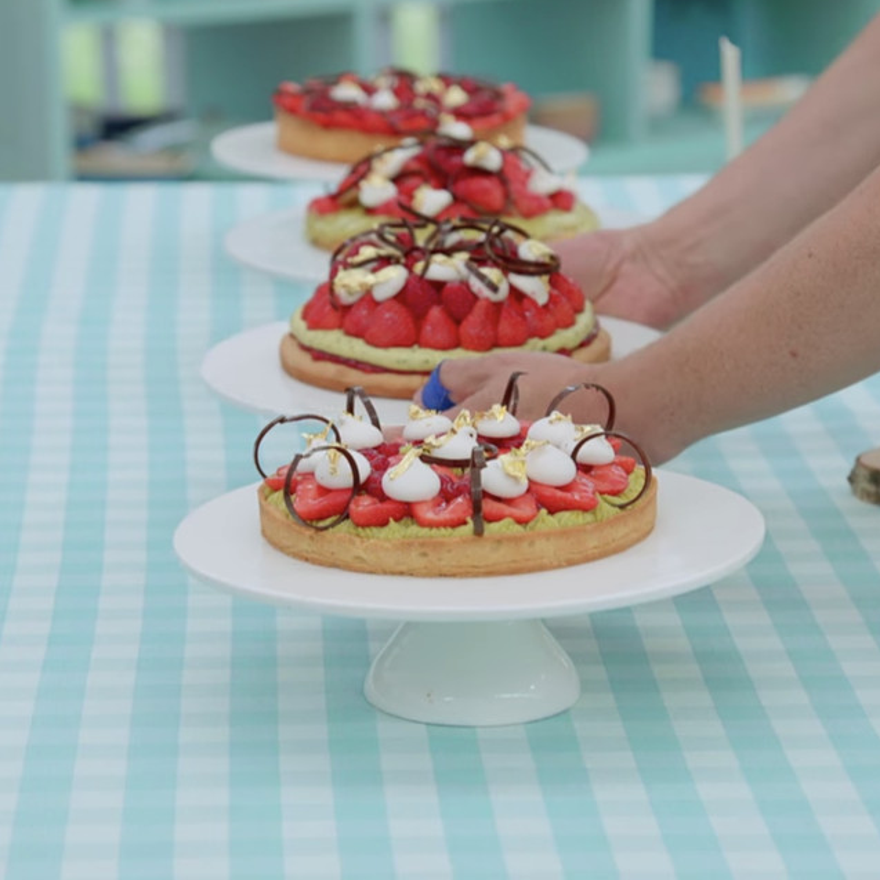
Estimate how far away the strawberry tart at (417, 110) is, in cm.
332.2
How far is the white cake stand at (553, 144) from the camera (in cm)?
314.4
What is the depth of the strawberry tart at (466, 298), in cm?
240.6
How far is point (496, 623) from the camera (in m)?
1.96
